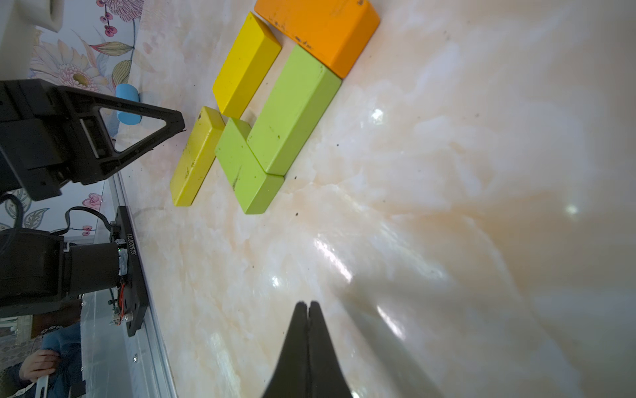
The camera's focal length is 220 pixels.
Camera distance of the yellow block at pixel [255, 50]?
Answer:
0.141 m
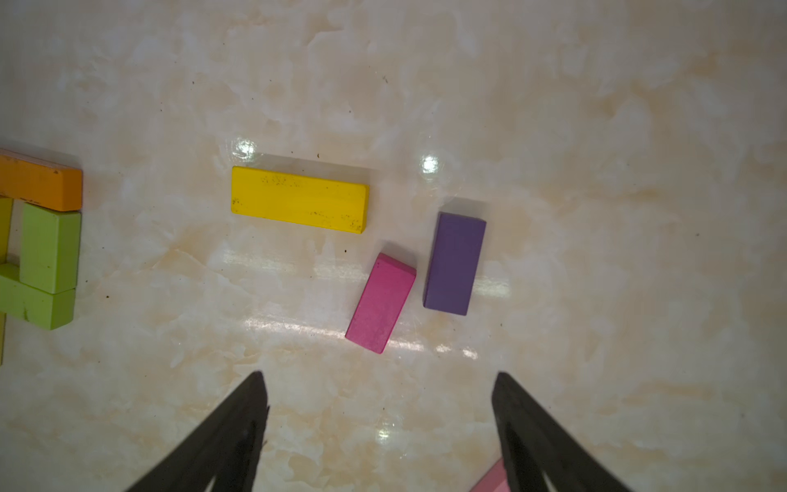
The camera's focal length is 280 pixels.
Camera distance of the yellow block at pixel [304, 200]?
Answer:
0.184 m
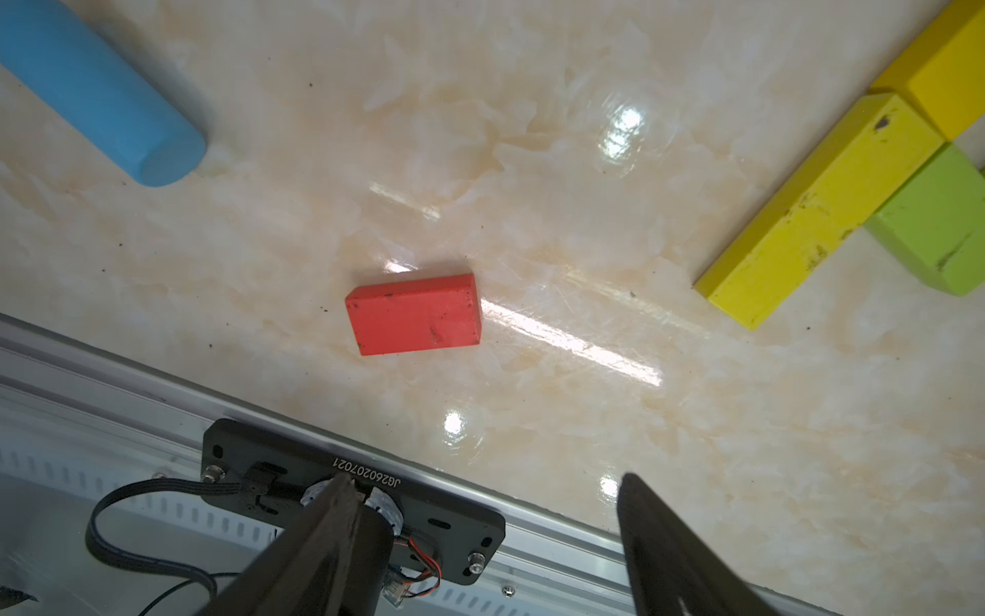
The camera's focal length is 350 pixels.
Camera distance of the short red block at pixel [415, 315]?
Answer:
0.162 m
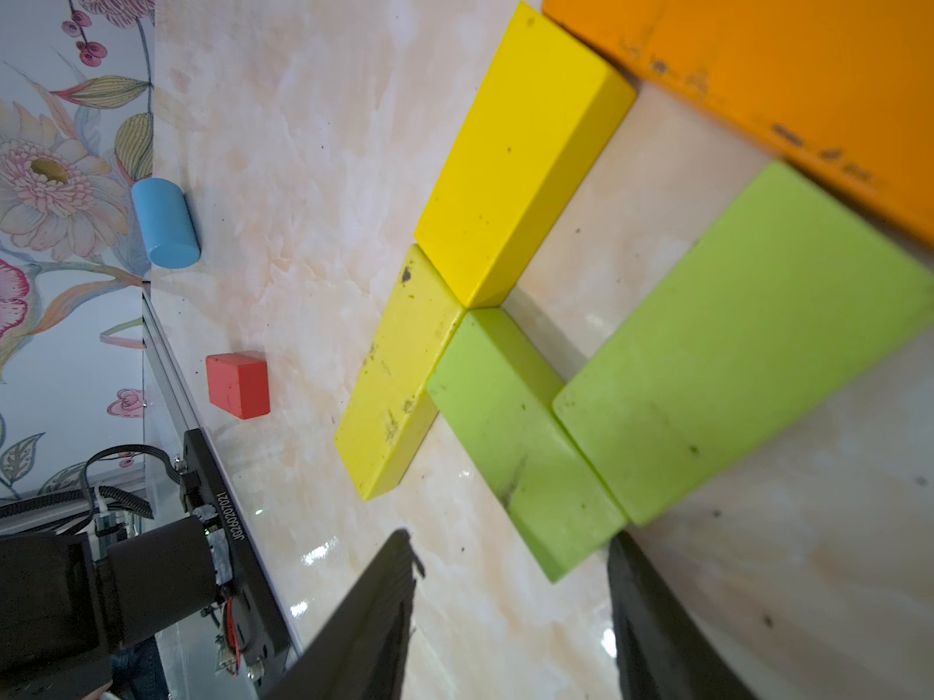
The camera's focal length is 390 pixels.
Camera distance of the long yellow bar at pixel [554, 98]?
Answer:
0.083 m
